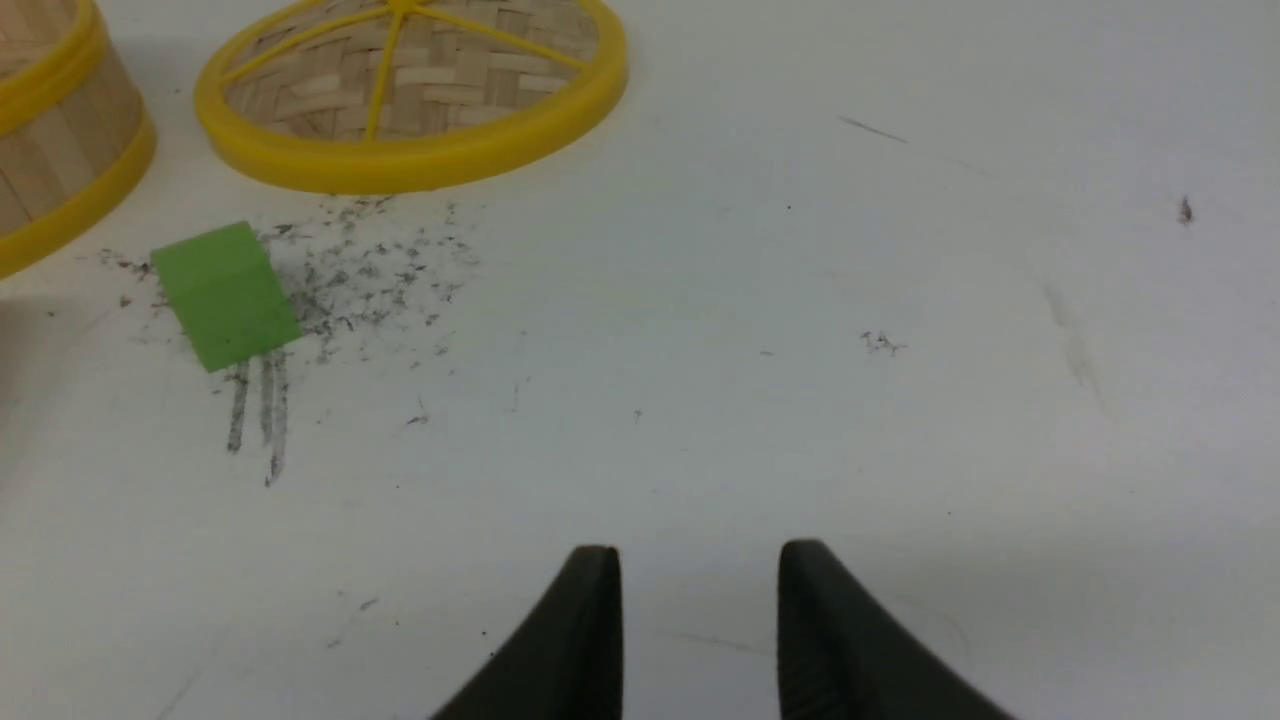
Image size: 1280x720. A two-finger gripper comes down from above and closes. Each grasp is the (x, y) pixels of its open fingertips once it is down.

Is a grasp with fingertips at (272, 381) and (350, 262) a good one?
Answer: No

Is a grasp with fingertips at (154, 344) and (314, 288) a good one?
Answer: Yes

